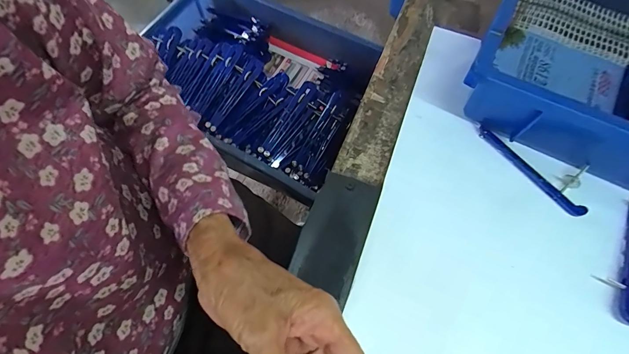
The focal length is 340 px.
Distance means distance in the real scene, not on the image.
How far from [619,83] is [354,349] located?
41.3 centimetres

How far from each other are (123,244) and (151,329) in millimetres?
92

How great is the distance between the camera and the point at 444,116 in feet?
1.183

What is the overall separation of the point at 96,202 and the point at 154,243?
0.250 ft

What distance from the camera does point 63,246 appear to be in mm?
179

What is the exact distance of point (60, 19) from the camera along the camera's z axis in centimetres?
20.7

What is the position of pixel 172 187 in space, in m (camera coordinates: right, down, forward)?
(-0.096, 0.007, 0.233)

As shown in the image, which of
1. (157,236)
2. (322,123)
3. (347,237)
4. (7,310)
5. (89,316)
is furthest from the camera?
(322,123)

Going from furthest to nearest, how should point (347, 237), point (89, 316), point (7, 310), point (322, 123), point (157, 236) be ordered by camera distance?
point (322, 123) → point (347, 237) → point (157, 236) → point (89, 316) → point (7, 310)

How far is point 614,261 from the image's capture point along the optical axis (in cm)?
30.6

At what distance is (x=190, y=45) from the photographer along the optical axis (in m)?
0.527

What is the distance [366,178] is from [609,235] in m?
0.228

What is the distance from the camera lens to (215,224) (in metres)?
0.214

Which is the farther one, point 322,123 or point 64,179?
point 322,123

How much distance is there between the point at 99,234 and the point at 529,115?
1.155ft

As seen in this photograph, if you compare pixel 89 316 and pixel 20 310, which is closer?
pixel 20 310

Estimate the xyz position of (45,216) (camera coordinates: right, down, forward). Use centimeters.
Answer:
(-13.6, 2.0, 17.5)

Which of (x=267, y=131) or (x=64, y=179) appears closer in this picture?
(x=64, y=179)

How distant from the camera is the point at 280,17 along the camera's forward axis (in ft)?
1.977

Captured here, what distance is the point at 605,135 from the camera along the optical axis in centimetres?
29.8

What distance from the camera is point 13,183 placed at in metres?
0.167

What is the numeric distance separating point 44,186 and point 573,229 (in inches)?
15.92

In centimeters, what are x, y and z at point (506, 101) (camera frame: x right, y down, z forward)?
(17.2, -6.7, 31.0)
